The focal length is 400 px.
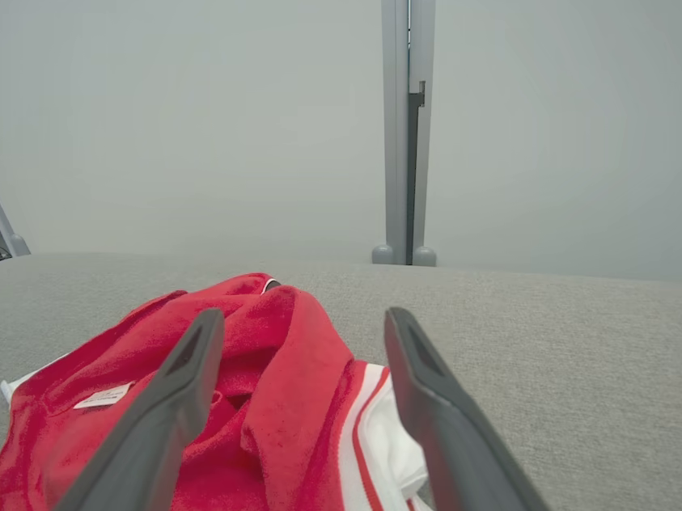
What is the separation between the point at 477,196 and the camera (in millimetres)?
668

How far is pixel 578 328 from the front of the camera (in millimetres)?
293

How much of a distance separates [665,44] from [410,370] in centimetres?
65.2

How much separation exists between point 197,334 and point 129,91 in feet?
2.632

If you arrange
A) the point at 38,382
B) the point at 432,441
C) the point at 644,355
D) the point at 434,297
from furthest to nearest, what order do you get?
the point at 434,297 > the point at 644,355 > the point at 38,382 > the point at 432,441

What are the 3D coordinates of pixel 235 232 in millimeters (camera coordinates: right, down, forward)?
(-223, -49, 807)

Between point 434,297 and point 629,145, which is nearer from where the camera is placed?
point 434,297

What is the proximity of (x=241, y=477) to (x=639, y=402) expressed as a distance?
0.709ft

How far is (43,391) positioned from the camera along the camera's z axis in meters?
0.211

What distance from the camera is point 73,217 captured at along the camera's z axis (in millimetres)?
895

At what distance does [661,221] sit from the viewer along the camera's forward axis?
0.618m

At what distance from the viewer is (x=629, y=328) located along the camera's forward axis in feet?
0.958

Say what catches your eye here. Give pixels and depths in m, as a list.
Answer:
- garment (266, 341): 0.179 m

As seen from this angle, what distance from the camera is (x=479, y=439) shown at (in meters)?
0.071

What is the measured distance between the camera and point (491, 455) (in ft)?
0.224

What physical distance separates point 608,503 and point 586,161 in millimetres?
547

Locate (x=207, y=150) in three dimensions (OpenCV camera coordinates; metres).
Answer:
(-0.256, -0.199, 0.742)

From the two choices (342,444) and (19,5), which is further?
(19,5)
